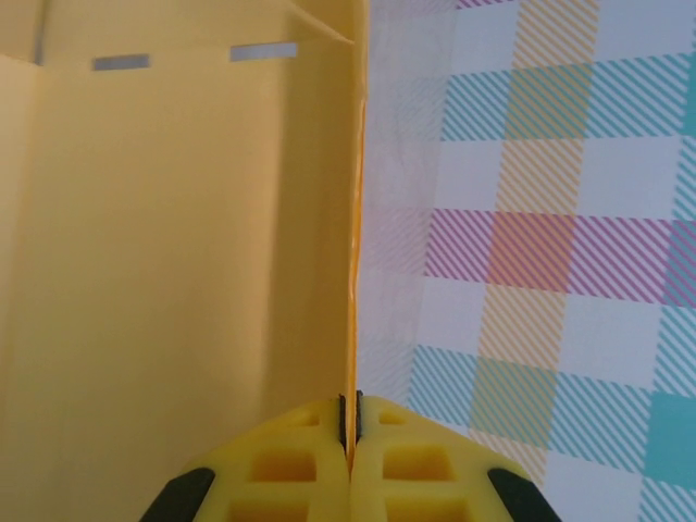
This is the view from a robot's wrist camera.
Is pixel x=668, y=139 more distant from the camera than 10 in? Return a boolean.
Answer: True
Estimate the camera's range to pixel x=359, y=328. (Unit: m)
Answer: It's 0.393 m away.
